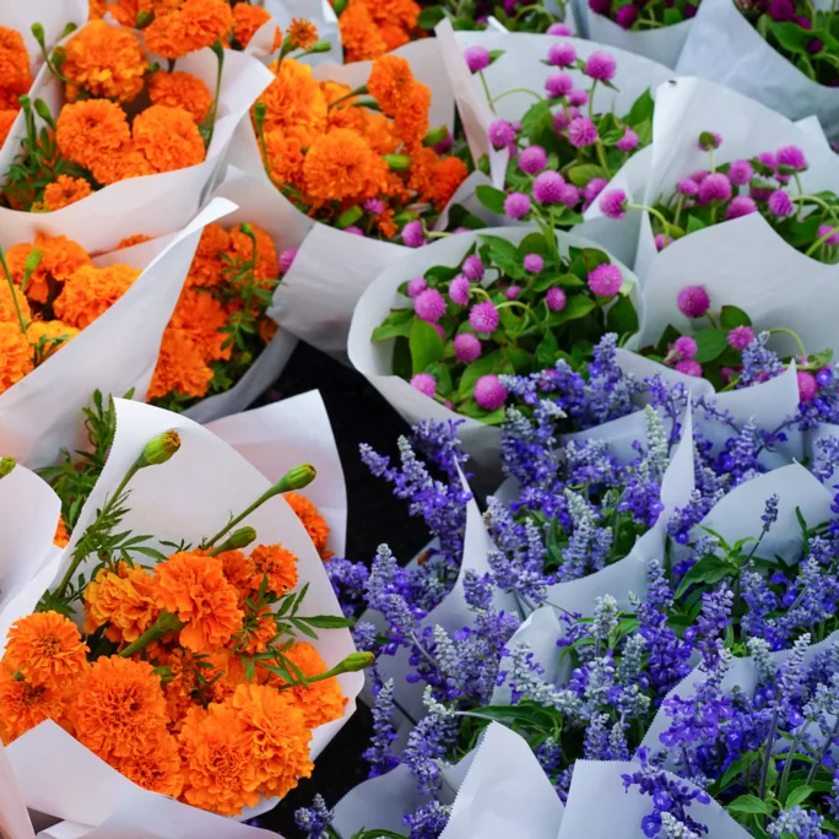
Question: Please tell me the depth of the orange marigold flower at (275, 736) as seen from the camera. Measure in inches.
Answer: Its depth is about 42.7 in.

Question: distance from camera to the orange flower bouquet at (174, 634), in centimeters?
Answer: The orange flower bouquet at (174, 634) sits about 116.8 cm away.

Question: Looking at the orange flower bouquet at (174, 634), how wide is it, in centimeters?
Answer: Something like 24.9 cm.

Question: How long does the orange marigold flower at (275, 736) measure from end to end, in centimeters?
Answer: I'd say 7.0 cm.

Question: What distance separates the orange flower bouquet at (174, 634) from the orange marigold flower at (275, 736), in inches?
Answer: Just about 4.8 in.

